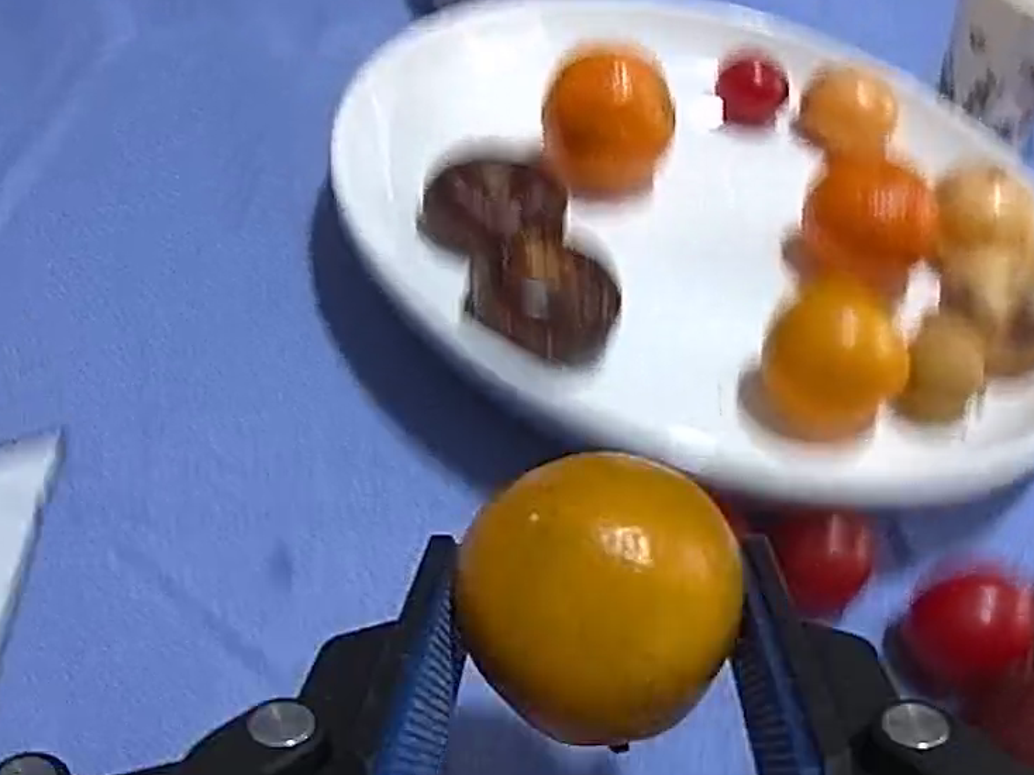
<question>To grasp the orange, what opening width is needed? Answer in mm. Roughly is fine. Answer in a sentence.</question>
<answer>The estimated width of the orange is 35 mm.</answer>
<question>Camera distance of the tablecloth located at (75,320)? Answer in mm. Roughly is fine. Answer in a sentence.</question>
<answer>The tablecloth has a depth from the camera of 219 mm.</answer>
